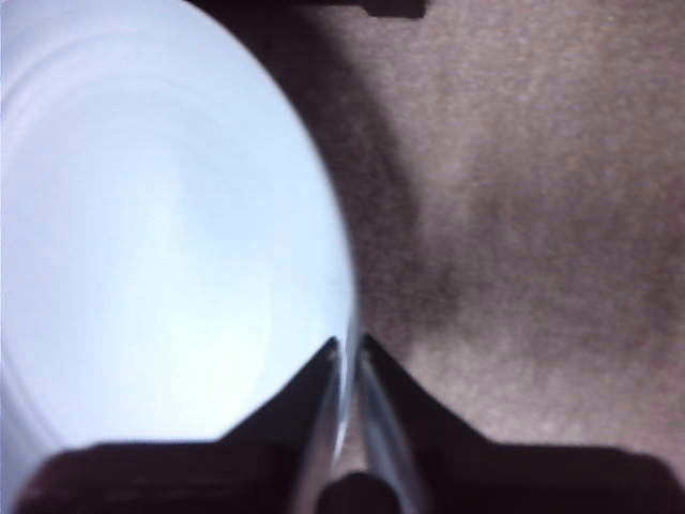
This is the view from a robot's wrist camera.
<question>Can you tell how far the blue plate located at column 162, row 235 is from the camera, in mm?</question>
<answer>I'd estimate 171 mm.</answer>
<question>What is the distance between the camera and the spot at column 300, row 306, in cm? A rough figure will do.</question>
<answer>Its depth is about 16 cm.</answer>
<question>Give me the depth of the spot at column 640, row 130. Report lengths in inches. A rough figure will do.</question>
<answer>5 in.</answer>
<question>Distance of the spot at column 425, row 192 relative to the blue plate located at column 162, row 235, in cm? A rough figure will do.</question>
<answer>Best guess: 9 cm.</answer>
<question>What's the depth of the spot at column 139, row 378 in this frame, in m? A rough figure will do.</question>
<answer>Its depth is about 0.18 m.</answer>
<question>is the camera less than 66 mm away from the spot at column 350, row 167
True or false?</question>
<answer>False</answer>
